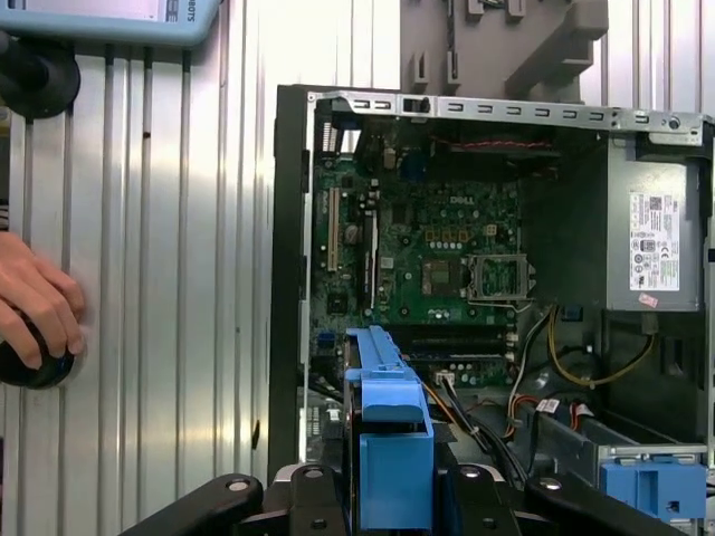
> From where this photo was taken, how far away is the spot at pixel column 223, row 427? A rough figure will do.
Roughly 479 mm.
> How far is the spot at pixel column 705, row 266 away from the spot at pixel column 542, row 393? A rough figure will do.
Roughly 212 mm.
> Estimate how far from the lens the spot at pixel column 493, row 258 is. A rough figure will do.
Roughly 479 mm.
> Which is the more distant of the spot at pixel column 542, row 393 and the spot at pixel column 705, row 266?
The spot at pixel column 542, row 393.
> How far is the spot at pixel column 511, row 344 away from the spot at pixel column 230, row 271? A rough figure will do.
Roughly 312 mm.
> Determine the distance from the spot at pixel column 19, row 137 to the spot at pixel column 223, row 427. A rough figure will do.
Roughly 378 mm.
> Less than 230 mm between the lens and the spot at pixel column 230, row 271? Answer yes or no.
No.
> Find the depth of the spot at pixel column 511, row 344. A rough figure will do.
Roughly 472 mm.
